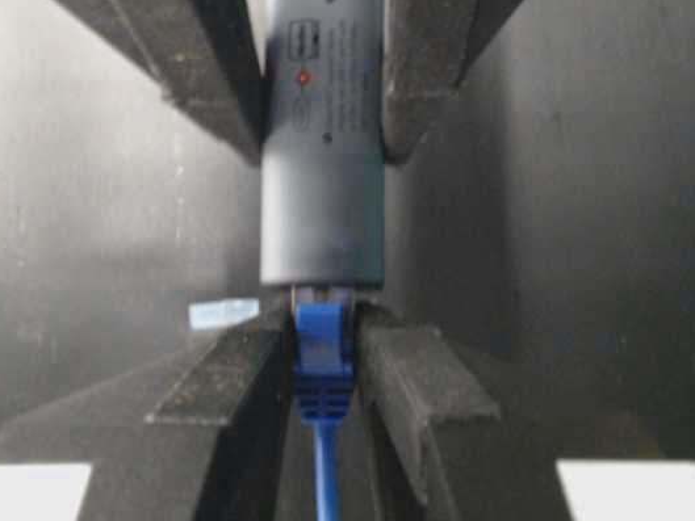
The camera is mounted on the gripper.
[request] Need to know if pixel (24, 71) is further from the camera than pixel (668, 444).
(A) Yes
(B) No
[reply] A
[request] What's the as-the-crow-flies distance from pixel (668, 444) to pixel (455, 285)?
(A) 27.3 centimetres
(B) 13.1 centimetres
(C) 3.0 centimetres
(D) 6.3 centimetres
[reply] D
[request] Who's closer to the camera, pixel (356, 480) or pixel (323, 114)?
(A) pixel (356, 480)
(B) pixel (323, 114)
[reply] B
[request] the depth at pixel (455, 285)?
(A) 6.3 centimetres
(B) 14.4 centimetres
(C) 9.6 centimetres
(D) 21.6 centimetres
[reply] D
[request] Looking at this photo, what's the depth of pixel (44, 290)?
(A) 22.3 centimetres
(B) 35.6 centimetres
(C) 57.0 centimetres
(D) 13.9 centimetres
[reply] A
